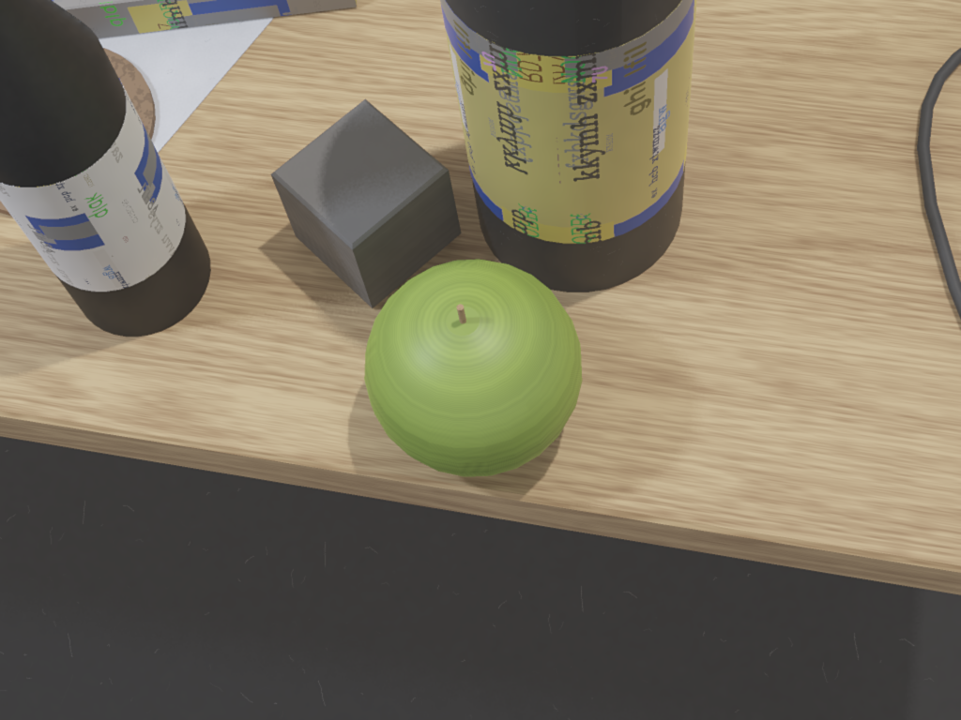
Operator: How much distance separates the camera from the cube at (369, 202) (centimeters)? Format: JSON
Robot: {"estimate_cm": 55.2}
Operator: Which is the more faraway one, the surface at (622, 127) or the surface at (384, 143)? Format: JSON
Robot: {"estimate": "surface at (384, 143)"}
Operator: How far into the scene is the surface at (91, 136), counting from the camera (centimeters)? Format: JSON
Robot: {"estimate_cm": 48.3}
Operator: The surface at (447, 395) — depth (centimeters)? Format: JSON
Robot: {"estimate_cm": 49.2}
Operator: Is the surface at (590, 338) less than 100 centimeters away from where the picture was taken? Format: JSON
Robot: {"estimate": true}
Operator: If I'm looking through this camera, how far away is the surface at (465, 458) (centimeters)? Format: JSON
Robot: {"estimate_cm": 50.6}
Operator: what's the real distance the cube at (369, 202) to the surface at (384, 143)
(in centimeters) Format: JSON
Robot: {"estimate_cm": 2.8}
